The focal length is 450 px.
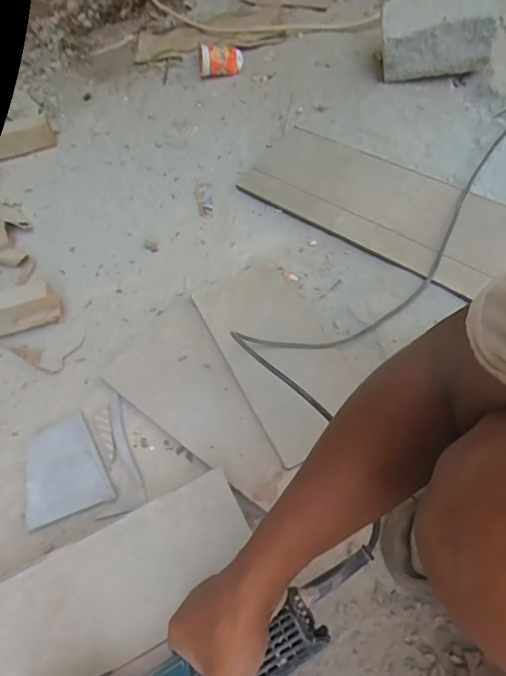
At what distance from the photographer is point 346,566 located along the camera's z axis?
1.229ft

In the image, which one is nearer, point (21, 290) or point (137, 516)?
point (137, 516)

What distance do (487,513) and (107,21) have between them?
1534 mm

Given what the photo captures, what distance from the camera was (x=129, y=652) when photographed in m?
0.41

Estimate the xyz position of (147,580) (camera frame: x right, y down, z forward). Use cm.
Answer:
(-10.6, 24.3, 44.8)

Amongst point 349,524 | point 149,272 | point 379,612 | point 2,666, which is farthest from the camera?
point 149,272

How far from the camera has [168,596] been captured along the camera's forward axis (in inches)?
17.15

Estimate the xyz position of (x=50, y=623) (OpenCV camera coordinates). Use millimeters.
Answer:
(-197, 279, 436)

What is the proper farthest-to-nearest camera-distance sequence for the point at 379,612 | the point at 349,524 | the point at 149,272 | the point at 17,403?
the point at 149,272
the point at 17,403
the point at 379,612
the point at 349,524

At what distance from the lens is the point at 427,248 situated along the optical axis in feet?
2.23

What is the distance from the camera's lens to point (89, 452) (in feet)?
1.95

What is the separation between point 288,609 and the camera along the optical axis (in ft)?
1.14

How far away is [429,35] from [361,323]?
0.62 meters

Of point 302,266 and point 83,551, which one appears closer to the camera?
point 83,551

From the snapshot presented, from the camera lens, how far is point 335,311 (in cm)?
68.3

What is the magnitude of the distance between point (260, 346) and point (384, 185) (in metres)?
0.37

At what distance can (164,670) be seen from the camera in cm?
35.0

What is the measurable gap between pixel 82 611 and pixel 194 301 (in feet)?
1.40

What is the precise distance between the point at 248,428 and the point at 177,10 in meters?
1.23

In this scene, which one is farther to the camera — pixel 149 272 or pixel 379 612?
pixel 149 272

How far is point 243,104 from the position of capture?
3.285 ft

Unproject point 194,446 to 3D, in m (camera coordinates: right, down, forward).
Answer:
(-0.076, 0.141, 0.582)

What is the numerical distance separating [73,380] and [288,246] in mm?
401
